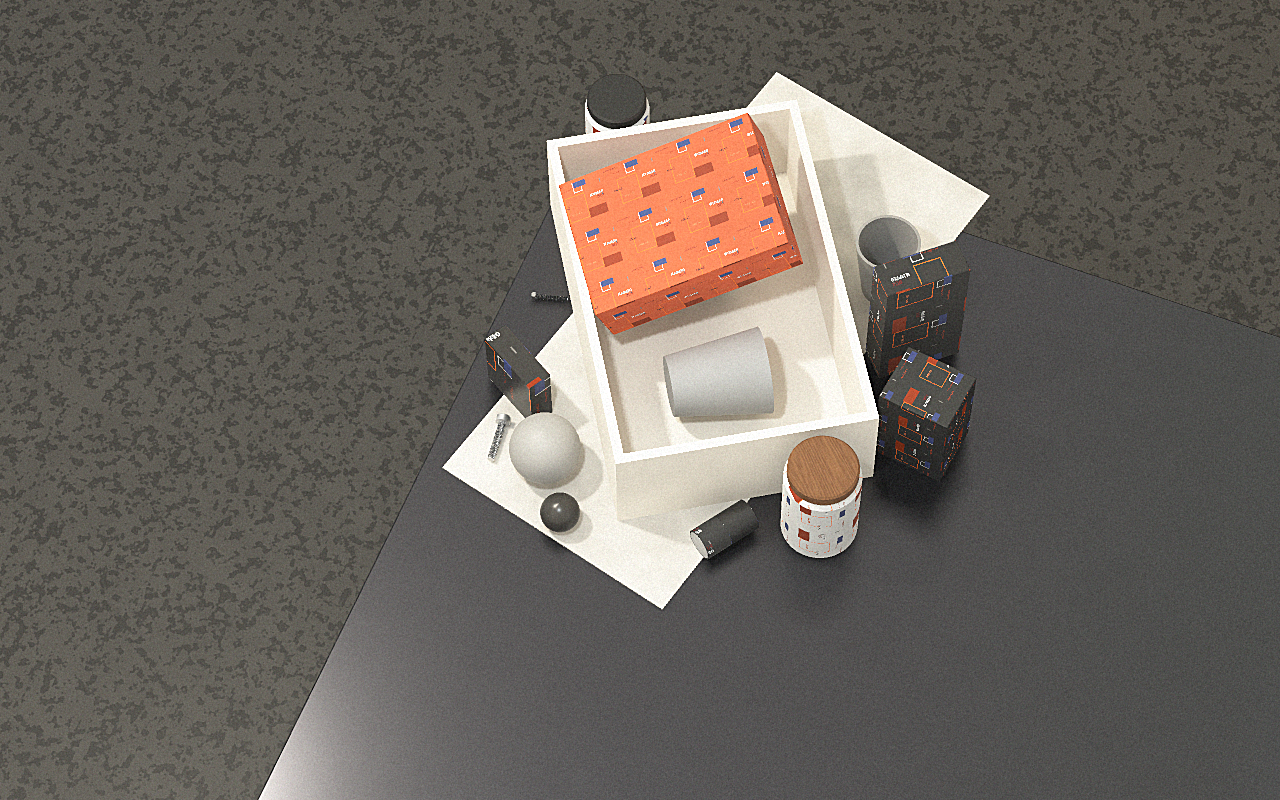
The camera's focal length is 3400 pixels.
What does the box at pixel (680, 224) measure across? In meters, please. 0.21
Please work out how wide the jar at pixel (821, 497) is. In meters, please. 0.07
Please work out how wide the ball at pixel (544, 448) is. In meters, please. 0.07
